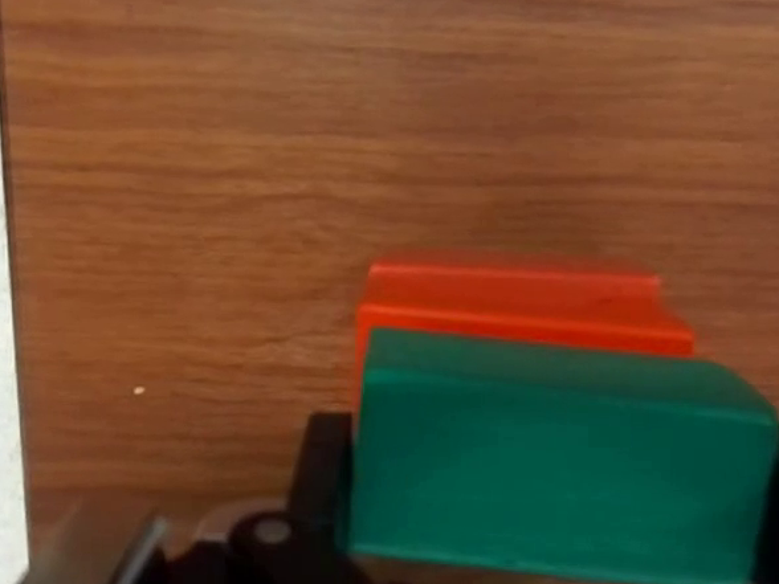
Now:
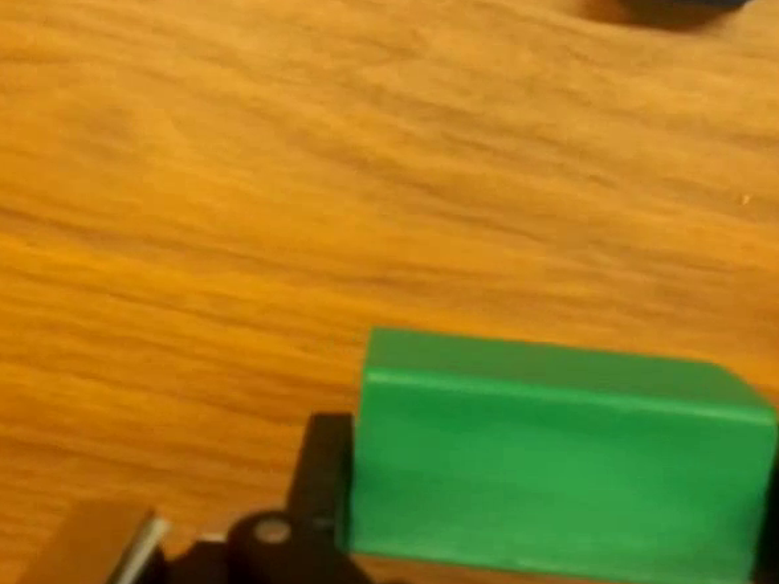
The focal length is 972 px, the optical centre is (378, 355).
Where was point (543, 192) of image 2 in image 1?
out of view
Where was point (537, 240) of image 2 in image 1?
out of view
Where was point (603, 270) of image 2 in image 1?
out of view
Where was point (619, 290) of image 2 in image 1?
out of view
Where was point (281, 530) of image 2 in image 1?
on the gripper
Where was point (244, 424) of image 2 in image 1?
out of view
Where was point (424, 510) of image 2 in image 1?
moved
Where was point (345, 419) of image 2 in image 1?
on the gripper
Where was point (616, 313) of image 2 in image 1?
out of view
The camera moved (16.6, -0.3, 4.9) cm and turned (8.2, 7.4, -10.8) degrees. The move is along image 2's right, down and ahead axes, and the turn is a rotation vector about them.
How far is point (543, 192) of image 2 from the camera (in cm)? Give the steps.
In image 1: out of view, so can't triangulate
Depth ≈ 23.2 cm
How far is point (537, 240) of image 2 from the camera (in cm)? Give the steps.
In image 1: out of view, so can't triangulate
Depth ≈ 23.3 cm
